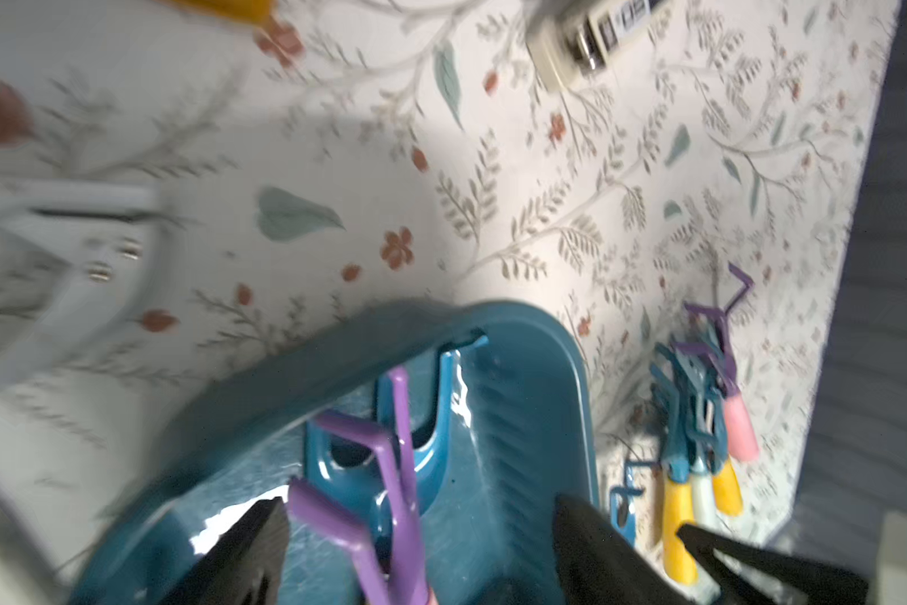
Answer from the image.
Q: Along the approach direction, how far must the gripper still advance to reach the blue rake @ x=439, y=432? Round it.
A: 3 inches
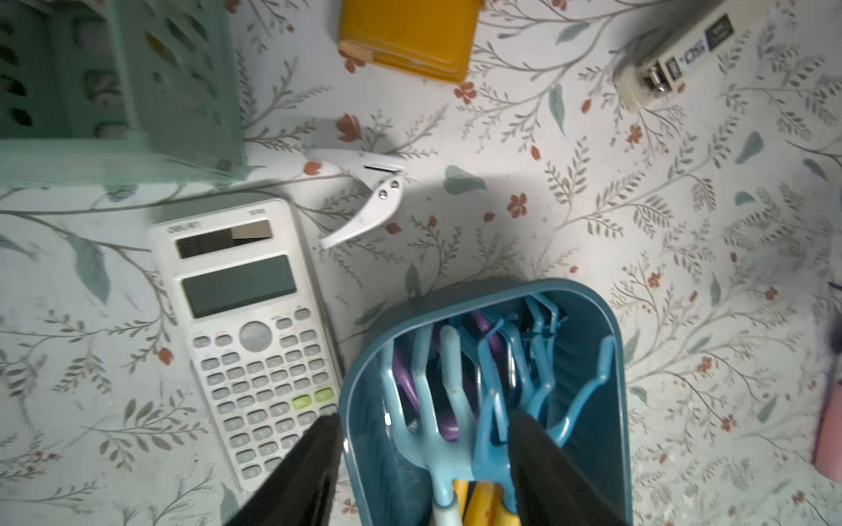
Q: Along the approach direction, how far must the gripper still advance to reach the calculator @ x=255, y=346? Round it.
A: 3 inches
